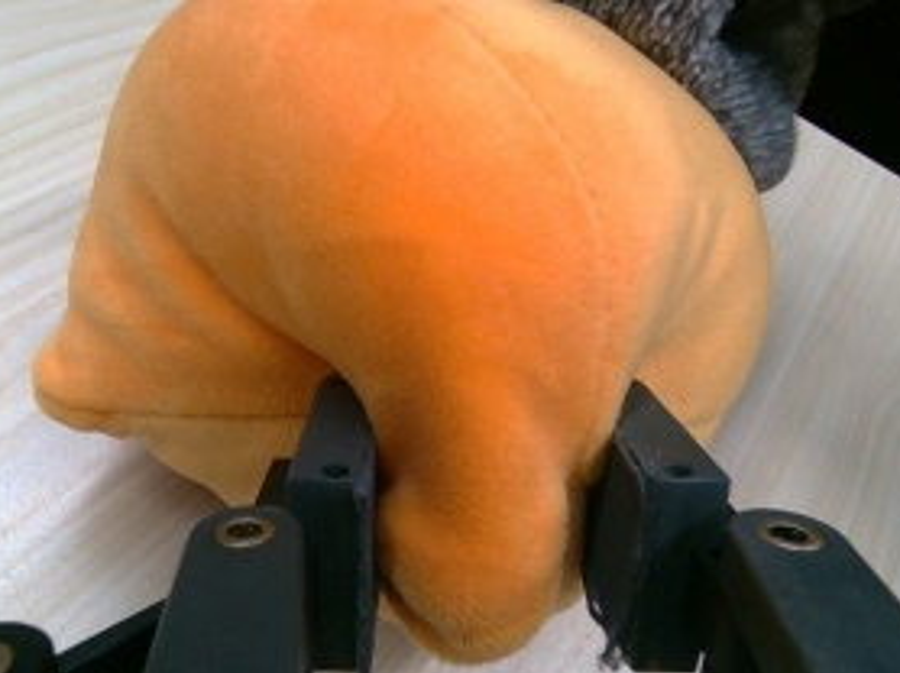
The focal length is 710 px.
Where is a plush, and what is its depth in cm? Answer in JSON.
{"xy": [445, 244], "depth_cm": 7.4}
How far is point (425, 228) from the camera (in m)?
0.074
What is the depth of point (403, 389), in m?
0.081
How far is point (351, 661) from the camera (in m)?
0.081
